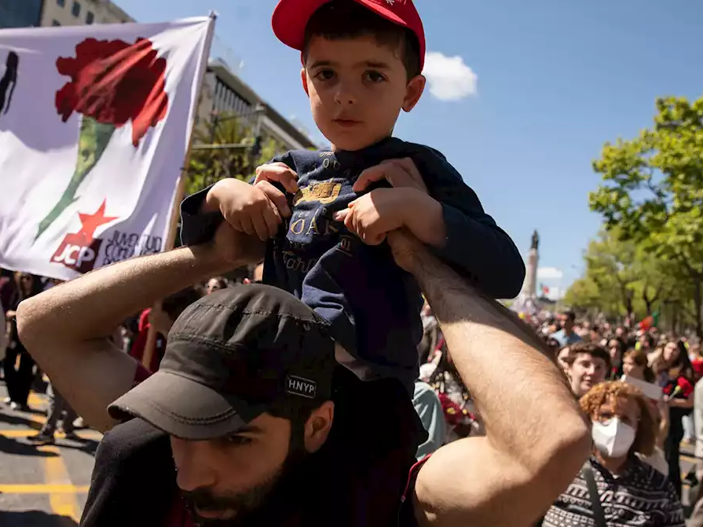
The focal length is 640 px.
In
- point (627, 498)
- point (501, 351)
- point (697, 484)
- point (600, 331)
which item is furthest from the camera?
point (600, 331)

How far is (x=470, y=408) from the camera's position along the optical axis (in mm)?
5382

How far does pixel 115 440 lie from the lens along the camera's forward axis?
45.7 inches

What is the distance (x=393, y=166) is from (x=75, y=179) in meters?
3.38

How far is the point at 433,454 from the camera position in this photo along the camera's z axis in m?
1.10

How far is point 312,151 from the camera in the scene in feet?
4.90

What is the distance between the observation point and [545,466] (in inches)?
33.8

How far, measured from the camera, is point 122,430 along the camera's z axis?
1182 millimetres

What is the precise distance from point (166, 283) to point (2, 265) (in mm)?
2988

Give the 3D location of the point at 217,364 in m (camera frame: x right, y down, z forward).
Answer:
(-0.21, 0.15, 0.97)

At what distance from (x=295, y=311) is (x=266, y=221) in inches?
13.6

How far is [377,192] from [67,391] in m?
0.81

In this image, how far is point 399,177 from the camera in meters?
1.21

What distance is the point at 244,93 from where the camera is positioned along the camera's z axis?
5654 centimetres

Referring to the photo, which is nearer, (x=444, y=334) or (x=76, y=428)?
(x=444, y=334)

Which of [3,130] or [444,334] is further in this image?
[3,130]

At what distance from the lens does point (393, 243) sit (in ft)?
3.87

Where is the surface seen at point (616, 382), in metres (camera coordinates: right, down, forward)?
(1.63, 0.73, 3.99)

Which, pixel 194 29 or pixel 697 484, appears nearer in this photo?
pixel 194 29

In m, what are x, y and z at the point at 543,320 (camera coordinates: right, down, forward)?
(7.94, 2.34, 26.73)

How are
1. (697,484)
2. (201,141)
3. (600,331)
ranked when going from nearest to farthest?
(697,484) → (600,331) → (201,141)

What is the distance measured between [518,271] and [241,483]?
0.61 meters

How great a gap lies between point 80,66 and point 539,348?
4.23 m
